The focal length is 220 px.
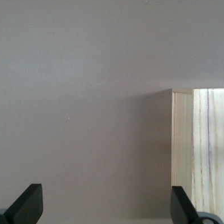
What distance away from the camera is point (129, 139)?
662 millimetres

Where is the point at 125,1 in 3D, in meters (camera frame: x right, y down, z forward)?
(0.039, -0.312, 0.622)

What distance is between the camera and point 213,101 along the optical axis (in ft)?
1.400

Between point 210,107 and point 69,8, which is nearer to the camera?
point 210,107

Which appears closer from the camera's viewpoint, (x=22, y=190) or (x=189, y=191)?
(x=189, y=191)

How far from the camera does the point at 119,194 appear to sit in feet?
2.236

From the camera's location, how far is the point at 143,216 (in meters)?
0.684

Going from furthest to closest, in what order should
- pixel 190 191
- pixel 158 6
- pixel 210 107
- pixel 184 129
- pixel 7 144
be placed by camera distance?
pixel 7 144
pixel 158 6
pixel 184 129
pixel 190 191
pixel 210 107

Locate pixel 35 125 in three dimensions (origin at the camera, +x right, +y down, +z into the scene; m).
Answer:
(-0.233, 0.040, 0.674)

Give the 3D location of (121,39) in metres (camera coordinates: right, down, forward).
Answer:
(0.027, -0.210, 0.633)

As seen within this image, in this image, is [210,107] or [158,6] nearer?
[210,107]

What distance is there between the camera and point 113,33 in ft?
2.077

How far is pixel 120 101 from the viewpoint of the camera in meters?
0.652

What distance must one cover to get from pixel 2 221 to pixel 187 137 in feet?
1.420

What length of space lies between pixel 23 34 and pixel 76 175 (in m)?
0.451

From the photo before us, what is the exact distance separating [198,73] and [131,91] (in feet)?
0.671

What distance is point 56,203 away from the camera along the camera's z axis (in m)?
0.697

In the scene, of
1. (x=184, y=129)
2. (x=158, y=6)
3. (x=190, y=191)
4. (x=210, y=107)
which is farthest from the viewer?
(x=158, y=6)

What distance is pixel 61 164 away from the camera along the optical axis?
2.239 feet

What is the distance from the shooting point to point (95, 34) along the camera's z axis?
0.636 metres

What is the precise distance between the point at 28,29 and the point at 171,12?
0.414 metres

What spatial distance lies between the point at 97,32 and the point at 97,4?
78mm

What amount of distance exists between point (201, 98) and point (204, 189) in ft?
0.623
